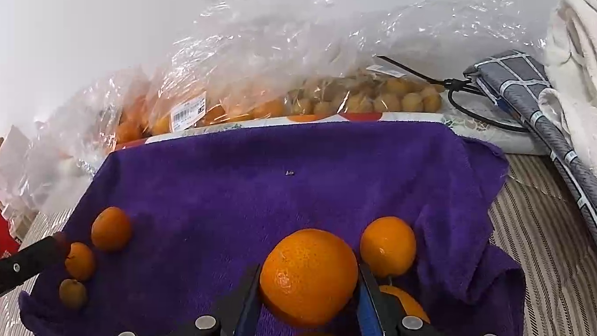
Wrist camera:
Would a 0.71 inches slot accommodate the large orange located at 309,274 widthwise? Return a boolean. False
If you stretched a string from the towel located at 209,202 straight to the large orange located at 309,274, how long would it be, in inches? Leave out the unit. 5.6
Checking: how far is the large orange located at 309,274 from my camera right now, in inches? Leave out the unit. 3.8
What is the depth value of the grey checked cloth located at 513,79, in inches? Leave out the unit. 6.8
